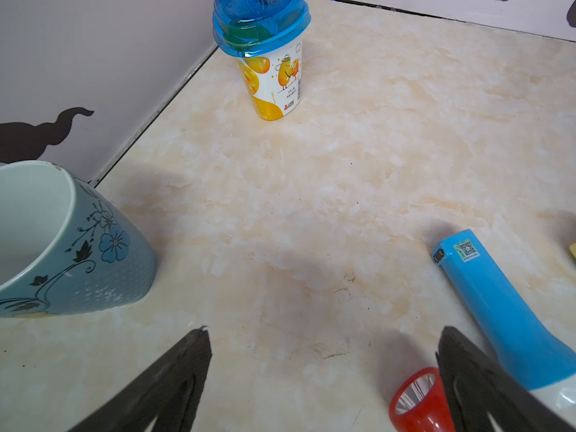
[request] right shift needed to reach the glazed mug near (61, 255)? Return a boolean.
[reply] False
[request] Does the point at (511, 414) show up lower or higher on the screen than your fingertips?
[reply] Lower
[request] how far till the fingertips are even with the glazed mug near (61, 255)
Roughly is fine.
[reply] 4 cm
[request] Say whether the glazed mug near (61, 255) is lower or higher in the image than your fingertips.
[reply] Higher
